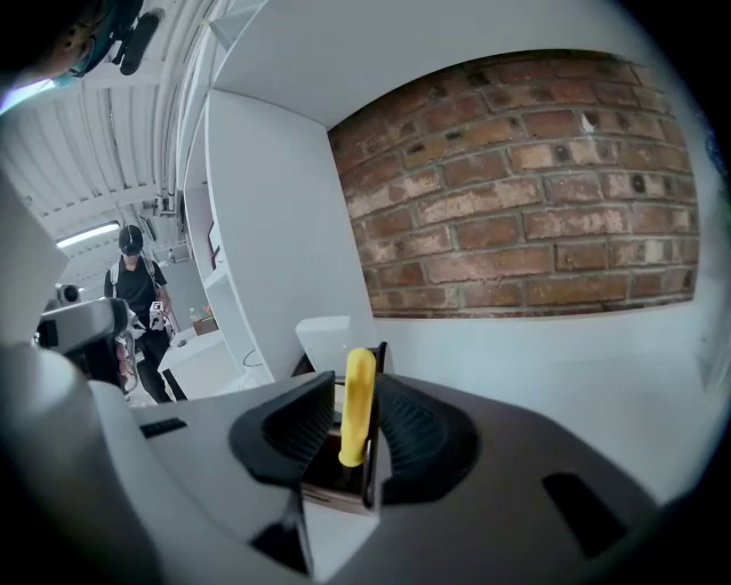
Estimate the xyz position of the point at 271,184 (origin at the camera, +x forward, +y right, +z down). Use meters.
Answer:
(0.189, -0.107, -0.138)

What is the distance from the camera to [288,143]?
20.6cm

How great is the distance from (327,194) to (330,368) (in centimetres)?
26.6

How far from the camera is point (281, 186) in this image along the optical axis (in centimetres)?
20.1

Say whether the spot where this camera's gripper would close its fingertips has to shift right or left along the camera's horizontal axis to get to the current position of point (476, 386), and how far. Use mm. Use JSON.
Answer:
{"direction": "right", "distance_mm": 187}

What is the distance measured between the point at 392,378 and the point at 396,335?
0.249m

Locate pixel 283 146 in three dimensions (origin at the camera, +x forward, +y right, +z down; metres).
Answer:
(0.201, -0.105, -0.215)

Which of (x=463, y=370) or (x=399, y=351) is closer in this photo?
(x=463, y=370)

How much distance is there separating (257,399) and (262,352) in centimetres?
12.9

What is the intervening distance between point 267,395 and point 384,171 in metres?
0.409

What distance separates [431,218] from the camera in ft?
1.000

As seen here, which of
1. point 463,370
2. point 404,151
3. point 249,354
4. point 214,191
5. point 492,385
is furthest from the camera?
point 249,354

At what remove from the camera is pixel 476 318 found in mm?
309

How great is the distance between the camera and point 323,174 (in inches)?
10.44

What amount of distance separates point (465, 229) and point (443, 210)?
2.08 inches

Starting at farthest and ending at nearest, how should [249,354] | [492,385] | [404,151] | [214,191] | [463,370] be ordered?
1. [249,354]
2. [404,151]
3. [463,370]
4. [492,385]
5. [214,191]

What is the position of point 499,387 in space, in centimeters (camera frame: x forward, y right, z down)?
(18.4, 20.6, 13.7)

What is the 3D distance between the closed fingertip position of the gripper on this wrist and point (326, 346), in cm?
5.6

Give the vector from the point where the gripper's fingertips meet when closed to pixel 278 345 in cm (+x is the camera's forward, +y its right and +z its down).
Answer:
(8.3, -8.3, 1.1)

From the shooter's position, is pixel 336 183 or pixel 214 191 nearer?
pixel 214 191

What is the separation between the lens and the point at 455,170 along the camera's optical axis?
24.8cm

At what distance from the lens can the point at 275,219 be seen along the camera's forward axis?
19.5 centimetres

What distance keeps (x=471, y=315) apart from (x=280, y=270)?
0.358 m

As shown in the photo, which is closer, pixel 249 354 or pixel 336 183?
pixel 336 183

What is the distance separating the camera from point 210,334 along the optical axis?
100.1 centimetres

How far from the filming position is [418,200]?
306 millimetres

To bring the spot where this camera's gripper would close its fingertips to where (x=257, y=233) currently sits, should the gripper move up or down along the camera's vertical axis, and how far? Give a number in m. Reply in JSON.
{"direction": "up", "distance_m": 0.119}
